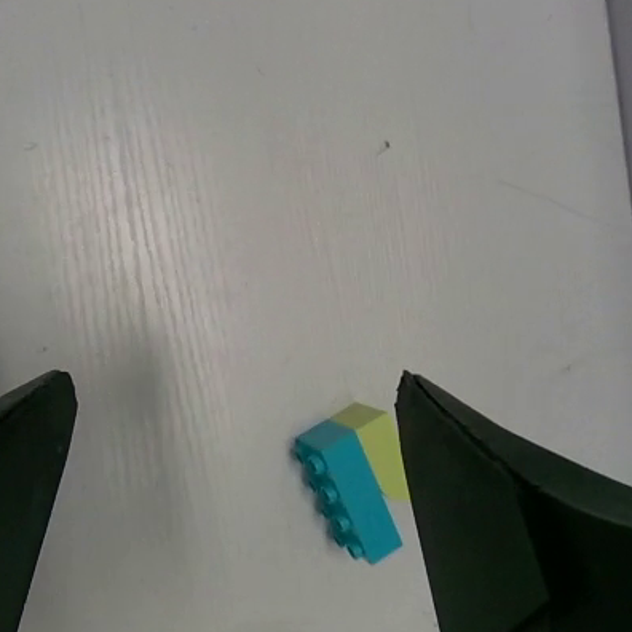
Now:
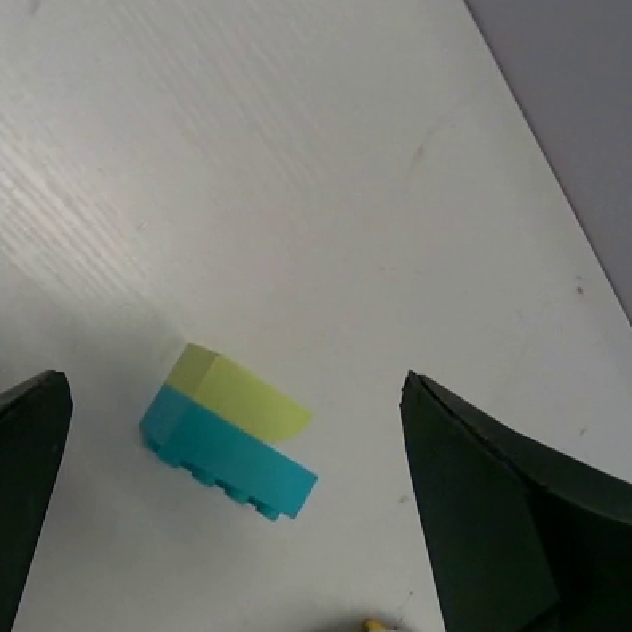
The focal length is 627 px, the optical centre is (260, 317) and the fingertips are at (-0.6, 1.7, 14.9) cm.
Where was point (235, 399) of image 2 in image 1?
[382, 454]
